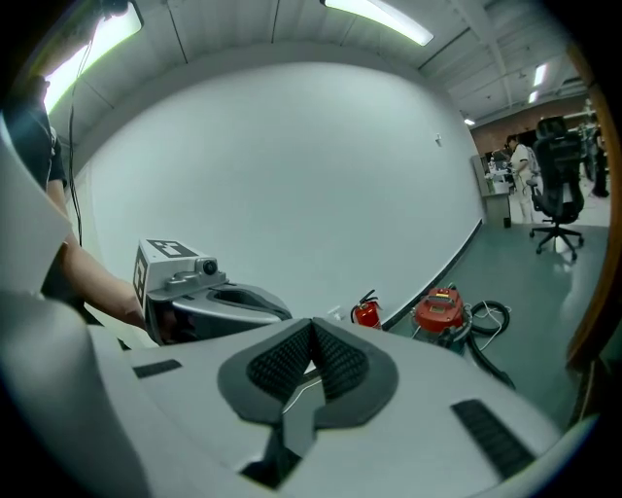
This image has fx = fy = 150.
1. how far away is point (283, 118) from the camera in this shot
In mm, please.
674 mm
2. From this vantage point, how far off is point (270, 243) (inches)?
28.0 in
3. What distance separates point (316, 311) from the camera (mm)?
800 mm
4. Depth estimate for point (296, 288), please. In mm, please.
759 mm
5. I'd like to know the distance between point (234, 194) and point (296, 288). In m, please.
0.576 m
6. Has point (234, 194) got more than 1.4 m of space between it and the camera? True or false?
false
